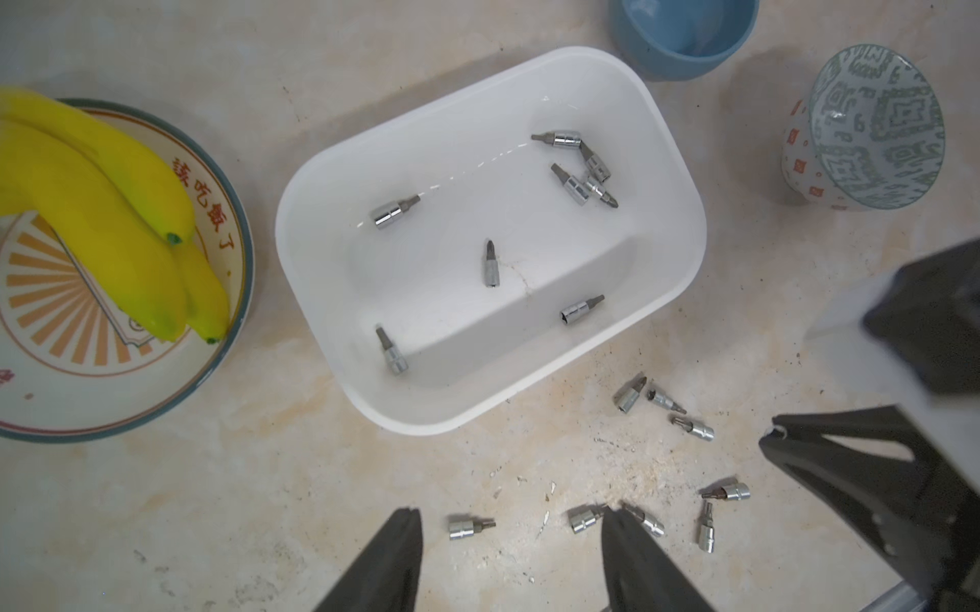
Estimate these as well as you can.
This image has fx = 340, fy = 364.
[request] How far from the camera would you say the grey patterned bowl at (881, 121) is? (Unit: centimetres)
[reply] Roughly 27.6 centimetres.
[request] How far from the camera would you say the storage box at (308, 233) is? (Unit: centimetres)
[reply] Roughly 21.0 centimetres.
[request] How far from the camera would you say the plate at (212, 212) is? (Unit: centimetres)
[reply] Roughly 23.0 centimetres.
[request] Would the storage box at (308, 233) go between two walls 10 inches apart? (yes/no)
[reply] Yes.
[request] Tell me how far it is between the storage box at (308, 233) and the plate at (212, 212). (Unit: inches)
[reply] Straight line: 3.2 inches.
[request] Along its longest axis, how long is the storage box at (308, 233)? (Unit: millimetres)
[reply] around 241 millimetres
